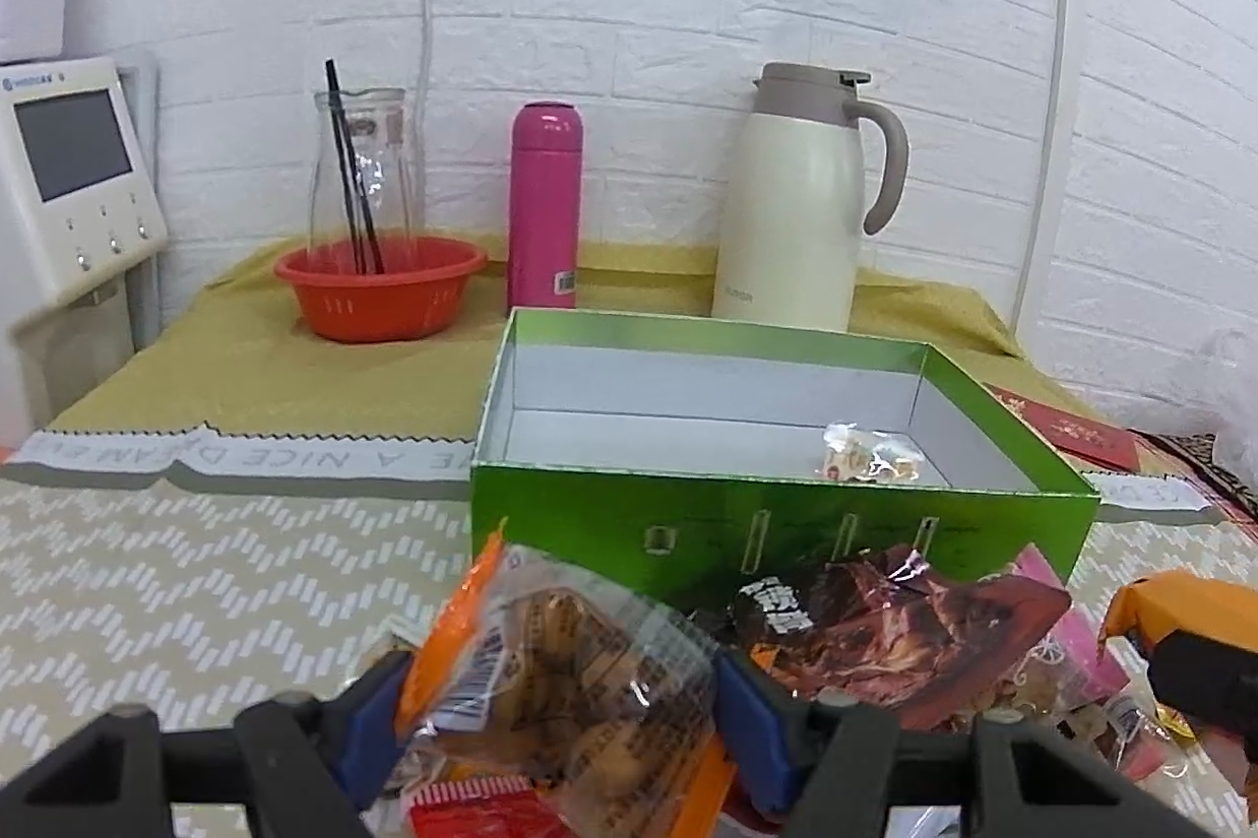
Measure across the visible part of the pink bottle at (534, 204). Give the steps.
Real size ≈ 6.2 cm
Opposite edges: (509, 203), (579, 206)
Apparent size = √((579 − 509)² + (206 − 203)²) = 70 px
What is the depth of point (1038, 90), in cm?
64.6
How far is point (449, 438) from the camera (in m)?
0.451
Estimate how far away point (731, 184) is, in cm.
64.8
